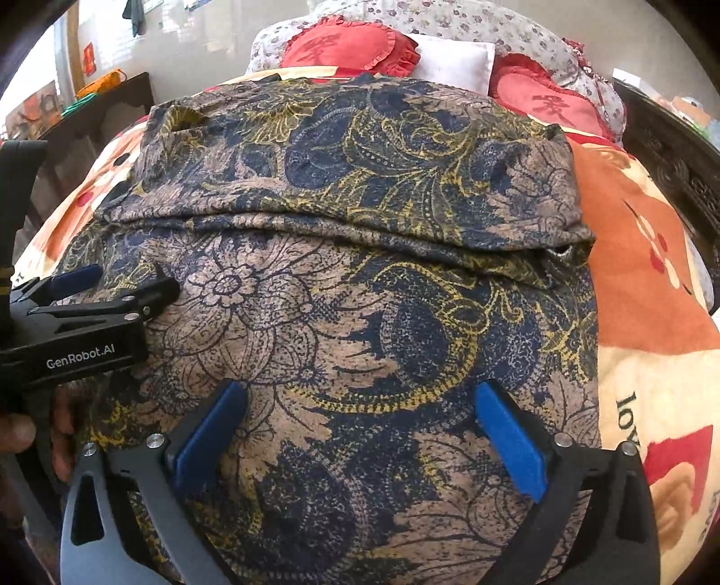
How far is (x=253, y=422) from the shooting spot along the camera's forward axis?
0.090 meters

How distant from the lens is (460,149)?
150 millimetres

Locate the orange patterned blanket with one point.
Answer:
(639,252)

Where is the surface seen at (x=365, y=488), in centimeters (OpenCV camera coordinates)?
(0.2, 6.2, 7.8)

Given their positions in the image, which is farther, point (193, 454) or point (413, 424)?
point (413, 424)

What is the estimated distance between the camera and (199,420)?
0.070m

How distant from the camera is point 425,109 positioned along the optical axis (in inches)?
6.57

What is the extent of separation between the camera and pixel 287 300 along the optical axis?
0.400 feet

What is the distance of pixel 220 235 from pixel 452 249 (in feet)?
0.442

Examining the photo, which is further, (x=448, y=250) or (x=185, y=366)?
(x=448, y=250)

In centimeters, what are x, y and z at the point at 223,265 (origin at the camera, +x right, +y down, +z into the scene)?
(-7.5, -2.0, 13.9)

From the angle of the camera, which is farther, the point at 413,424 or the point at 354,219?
the point at 354,219

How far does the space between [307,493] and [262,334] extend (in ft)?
0.219

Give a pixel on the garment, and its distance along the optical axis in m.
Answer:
(360, 189), 0.152 m

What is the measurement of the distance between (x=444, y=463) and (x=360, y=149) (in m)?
0.181

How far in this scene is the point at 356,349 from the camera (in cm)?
10.7

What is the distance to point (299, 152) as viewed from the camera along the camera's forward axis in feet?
0.571

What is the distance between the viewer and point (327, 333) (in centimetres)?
11.2

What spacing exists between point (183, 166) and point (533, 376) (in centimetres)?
30.4
